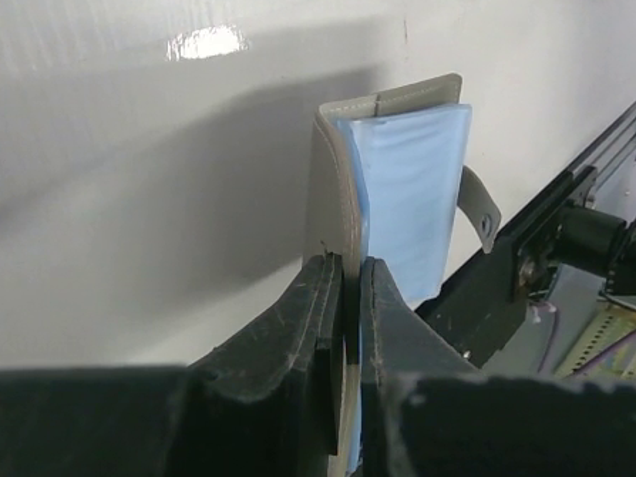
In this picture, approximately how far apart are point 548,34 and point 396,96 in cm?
27.0

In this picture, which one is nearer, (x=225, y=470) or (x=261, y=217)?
(x=225, y=470)

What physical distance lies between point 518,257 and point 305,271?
407 millimetres

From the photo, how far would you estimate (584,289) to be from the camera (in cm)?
74.6

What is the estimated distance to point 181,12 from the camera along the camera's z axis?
0.186m

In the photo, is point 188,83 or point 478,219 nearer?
point 188,83

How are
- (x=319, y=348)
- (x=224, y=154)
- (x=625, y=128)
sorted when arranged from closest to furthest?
(x=319, y=348) < (x=224, y=154) < (x=625, y=128)

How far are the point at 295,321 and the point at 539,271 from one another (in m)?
0.495

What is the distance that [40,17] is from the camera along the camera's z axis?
0.157m

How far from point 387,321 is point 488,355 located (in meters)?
0.467

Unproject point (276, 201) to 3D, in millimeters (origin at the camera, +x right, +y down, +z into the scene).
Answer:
(-18, -17, 249)

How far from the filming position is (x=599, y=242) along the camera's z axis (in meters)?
0.508

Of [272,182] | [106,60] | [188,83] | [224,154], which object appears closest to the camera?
[106,60]

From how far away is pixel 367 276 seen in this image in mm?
124

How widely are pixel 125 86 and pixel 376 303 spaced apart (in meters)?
0.121

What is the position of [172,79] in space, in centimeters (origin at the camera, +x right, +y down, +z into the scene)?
(-4.9, -5.4, 19.2)

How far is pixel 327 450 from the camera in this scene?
9.4 cm

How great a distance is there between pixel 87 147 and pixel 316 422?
5.40 inches

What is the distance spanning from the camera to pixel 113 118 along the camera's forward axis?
0.599 ft

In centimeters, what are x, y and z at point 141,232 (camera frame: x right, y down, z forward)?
(-6.2, -0.2, 20.5)

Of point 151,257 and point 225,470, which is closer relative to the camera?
point 225,470

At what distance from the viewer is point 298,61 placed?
0.230m

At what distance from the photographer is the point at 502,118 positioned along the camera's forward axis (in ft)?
1.280
